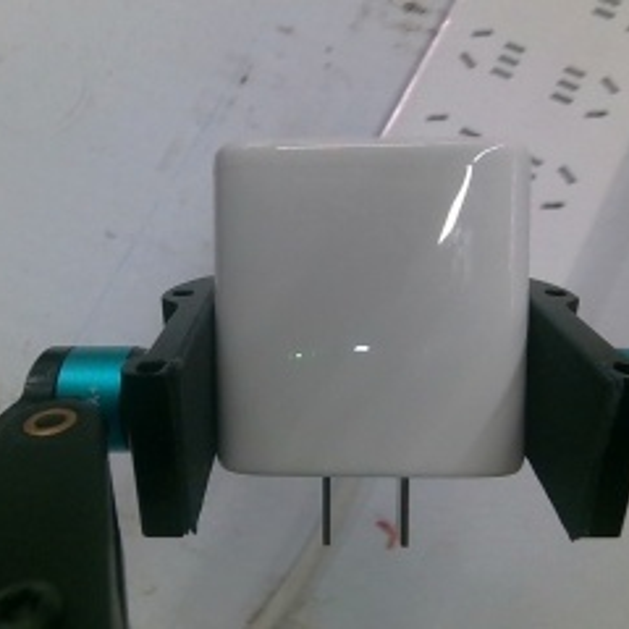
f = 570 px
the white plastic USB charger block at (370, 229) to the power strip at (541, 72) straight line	175 millimetres
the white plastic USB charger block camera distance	88 millimetres
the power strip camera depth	220 millimetres
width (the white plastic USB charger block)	48 millimetres
